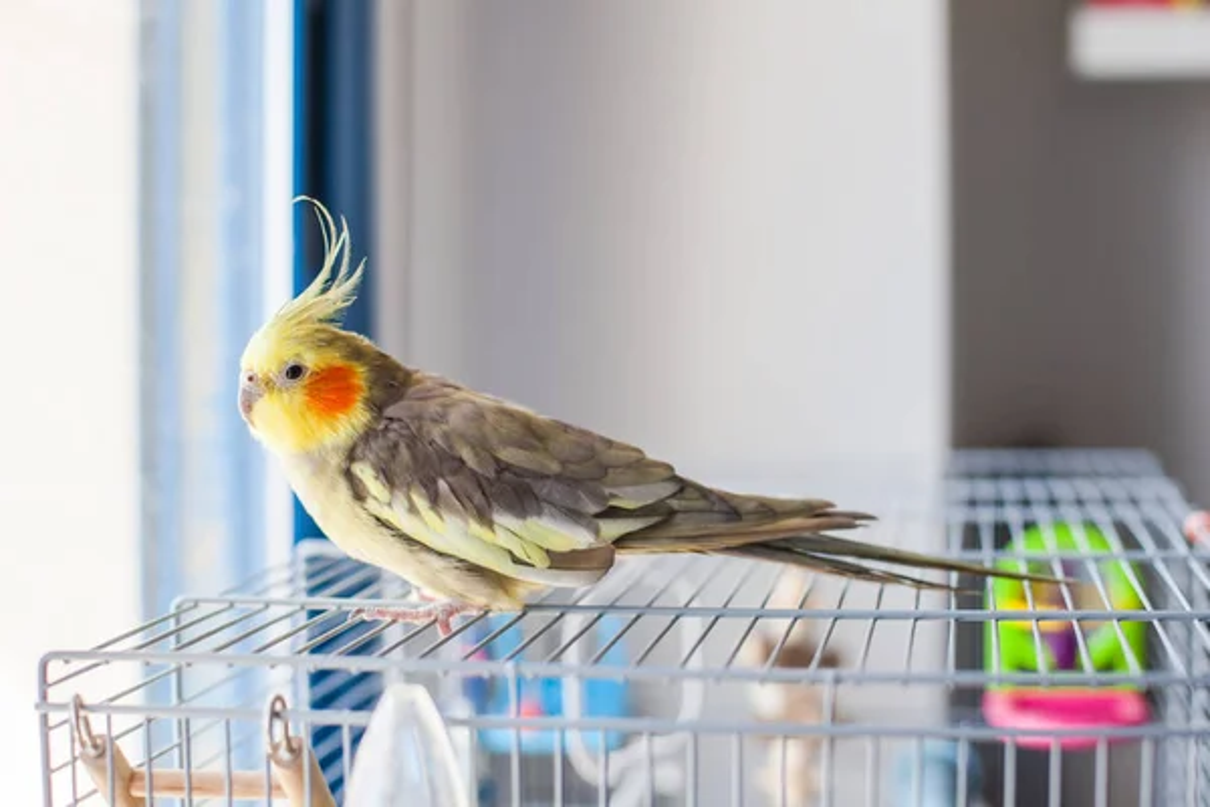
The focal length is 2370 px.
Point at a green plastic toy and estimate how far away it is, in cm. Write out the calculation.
Position in the image: (1065, 640)
Endpoints: (1061, 743), (1069, 525)
Apparent size = sqrt((1069 - 1061)**2 + (743 - 525)**2) = 218 px
Real size ~ 10.5 cm
Depth = focal length * real size / apparent size = 2370 * 10.5 / 218 = 114.2 cm
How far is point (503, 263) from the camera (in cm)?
125.5
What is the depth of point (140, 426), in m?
0.899
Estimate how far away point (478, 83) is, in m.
1.246
